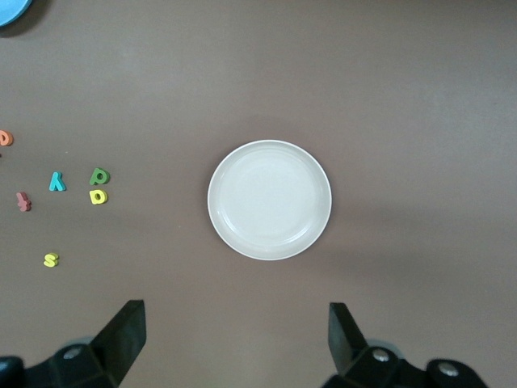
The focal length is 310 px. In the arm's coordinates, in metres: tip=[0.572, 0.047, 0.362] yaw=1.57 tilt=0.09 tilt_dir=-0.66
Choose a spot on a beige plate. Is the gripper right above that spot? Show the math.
Beige plate: pixel (268, 200)
Where the gripper would land: (263, 191)
Offset right in the image ≈ 0.008 m
Offset up in the image ≈ -0.015 m
Image right, in the arm's axes = (cos(yaw), sin(yaw)) = (cos(1.57), sin(1.57)) = (0.001, 1.000)
Image up, in the arm's axes = (-sin(yaw), cos(yaw)) = (-1.000, 0.001)
Move = offset right × image right + offset up × image up = 0.008 × (0.001, 1.000) + (-0.015) × (-1.000, 0.001) = (0.015, 0.008) m
New position = tip + move = (0.572, 0.047) + (0.015, 0.008) = (0.587, 0.055) m
Length of the move = √(0.015² + 0.008²) = 0.017 m
Lined up (within 0.02 m)? 0.017 < 0.02, so yes
